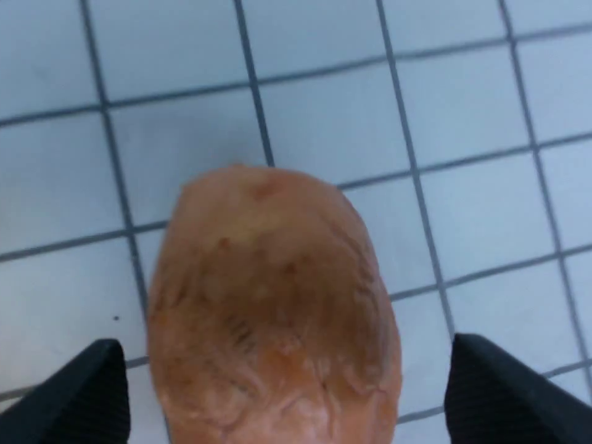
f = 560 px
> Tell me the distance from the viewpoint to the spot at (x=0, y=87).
approx. 16.7 cm
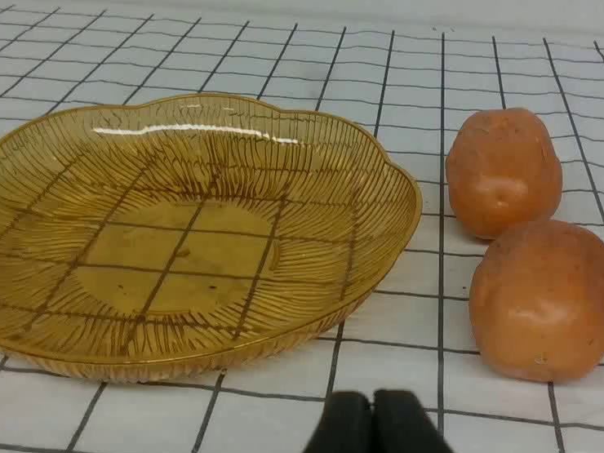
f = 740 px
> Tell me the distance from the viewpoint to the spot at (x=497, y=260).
approx. 32.2 cm
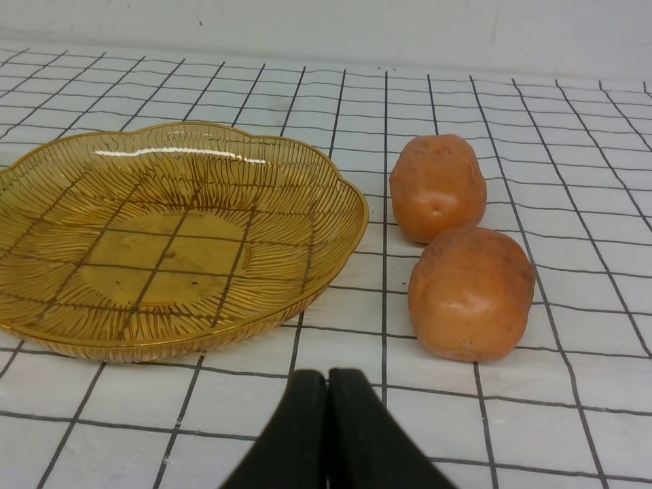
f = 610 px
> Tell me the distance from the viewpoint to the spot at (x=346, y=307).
approx. 36.9 cm
